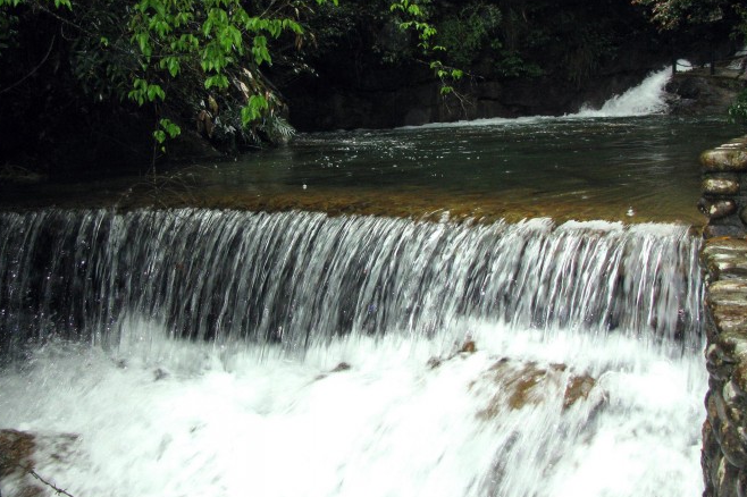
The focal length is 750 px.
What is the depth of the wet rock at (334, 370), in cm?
566.8
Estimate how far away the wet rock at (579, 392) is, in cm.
446.1
